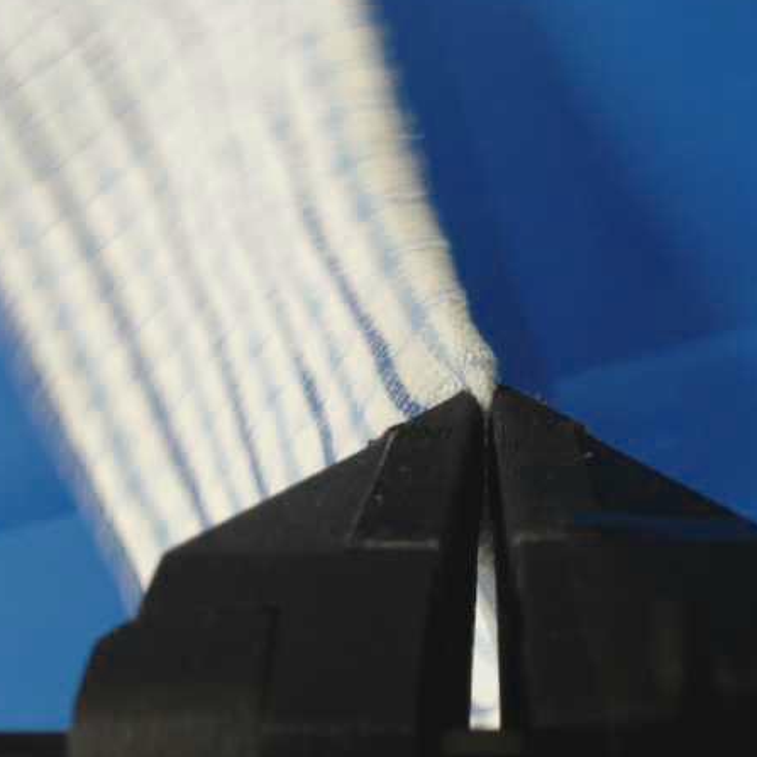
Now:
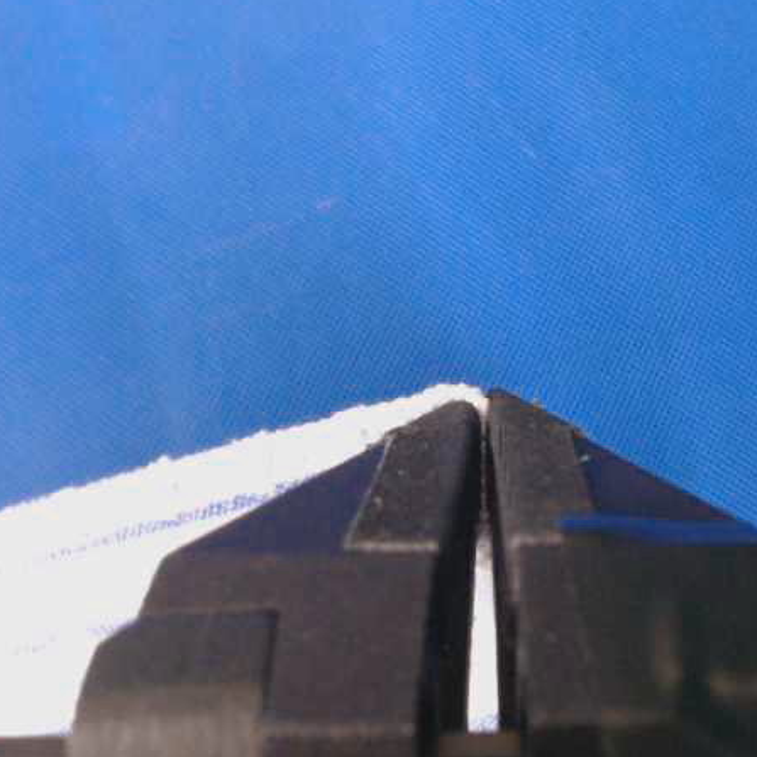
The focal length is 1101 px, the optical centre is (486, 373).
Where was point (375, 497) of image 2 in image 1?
on the gripper
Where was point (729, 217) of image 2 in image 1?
out of view
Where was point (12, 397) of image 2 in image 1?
out of view
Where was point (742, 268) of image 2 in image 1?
out of view
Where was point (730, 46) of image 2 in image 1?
out of view
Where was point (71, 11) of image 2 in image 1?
out of view
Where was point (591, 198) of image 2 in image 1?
out of view
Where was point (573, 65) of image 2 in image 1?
out of view
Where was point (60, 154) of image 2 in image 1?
out of view
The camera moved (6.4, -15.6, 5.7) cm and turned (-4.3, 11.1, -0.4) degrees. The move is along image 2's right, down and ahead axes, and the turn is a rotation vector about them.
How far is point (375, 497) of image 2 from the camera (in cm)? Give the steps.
In image 1: it moves with the camera, so can't triangulate
Estimated depth: about 9.7 cm
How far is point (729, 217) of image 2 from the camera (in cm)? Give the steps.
In image 1: out of view, so can't triangulate
Estimated depth: about 26.0 cm
